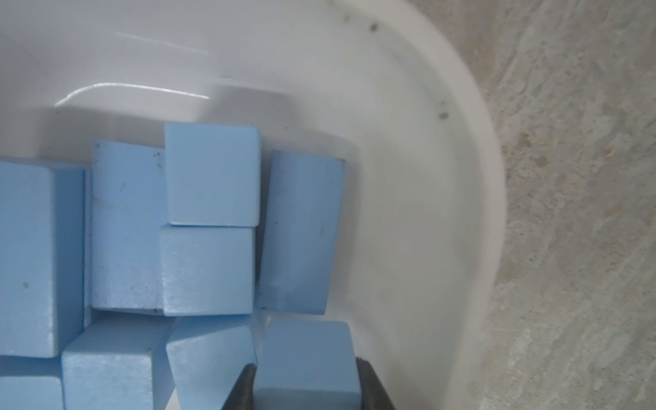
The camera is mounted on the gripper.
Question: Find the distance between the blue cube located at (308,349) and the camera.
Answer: 8.5 cm

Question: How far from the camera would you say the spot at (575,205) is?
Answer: 15.3 cm

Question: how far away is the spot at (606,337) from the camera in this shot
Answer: 16.9 cm

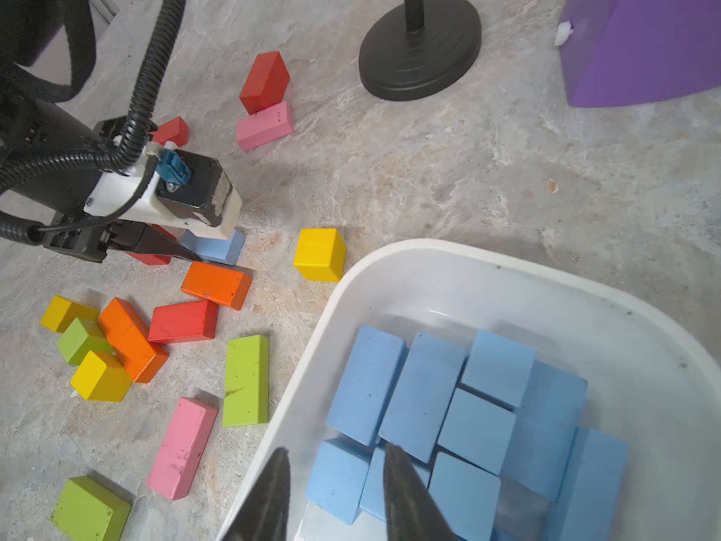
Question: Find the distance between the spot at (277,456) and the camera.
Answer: 8.0 cm

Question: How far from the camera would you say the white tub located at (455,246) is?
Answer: 16.6 cm

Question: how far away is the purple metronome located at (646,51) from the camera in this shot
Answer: 22.1 cm

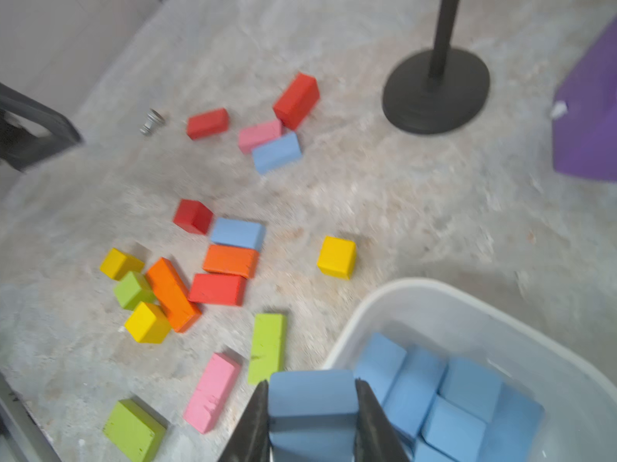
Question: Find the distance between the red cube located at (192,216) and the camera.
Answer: 31.9 cm

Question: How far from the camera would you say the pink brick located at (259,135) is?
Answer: 36.2 cm

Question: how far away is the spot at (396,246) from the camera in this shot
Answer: 26.7 cm

